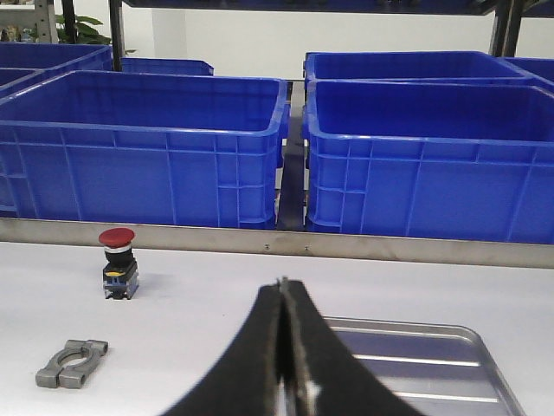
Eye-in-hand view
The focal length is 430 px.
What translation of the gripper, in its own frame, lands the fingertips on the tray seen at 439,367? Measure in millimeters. Right: 149 millimeters / down: 217 millimeters / forward: 222 millimeters
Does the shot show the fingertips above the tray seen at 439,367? Yes
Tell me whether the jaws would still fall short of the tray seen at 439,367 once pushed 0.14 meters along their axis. Yes
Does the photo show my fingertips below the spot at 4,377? No
